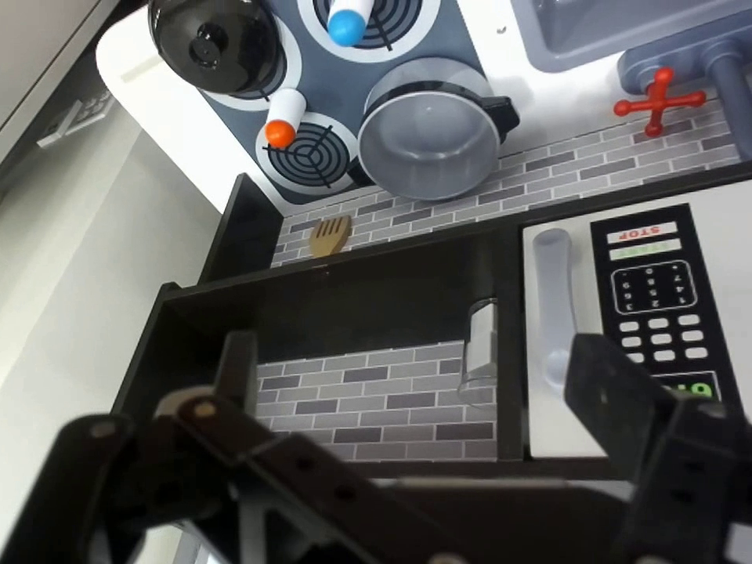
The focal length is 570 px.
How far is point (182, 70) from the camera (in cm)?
54.2
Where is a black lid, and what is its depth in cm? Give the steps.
Position in the image: (216, 40)
Endpoints: (157, 47), (279, 47)
Span in pixels = 279 − 157 = 122 px
Real span ≈ 11.3 cm
Distance from the camera = focal length × real span / span in pixels = 570 × 11.3 / 122 = 52.8 cm
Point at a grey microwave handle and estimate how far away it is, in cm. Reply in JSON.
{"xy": [550, 245], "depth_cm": 31.6}
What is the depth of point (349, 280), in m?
0.444
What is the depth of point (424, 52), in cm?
50.8
